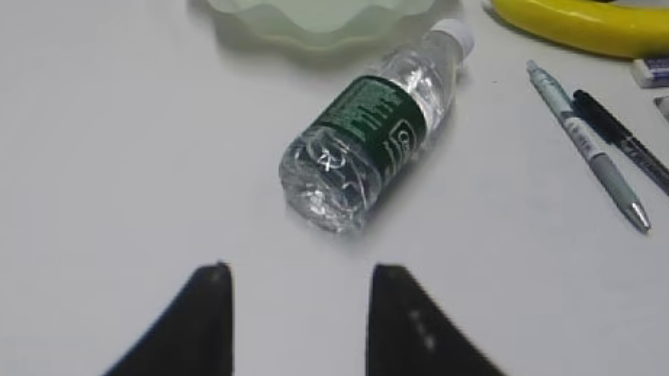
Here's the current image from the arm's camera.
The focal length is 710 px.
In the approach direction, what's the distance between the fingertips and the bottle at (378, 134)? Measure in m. 0.282 m.
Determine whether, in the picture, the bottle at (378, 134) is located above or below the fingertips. Above.
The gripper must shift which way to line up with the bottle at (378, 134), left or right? Right.
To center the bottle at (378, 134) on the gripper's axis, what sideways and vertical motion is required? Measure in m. 0.051 m to the right, then 0.080 m down.
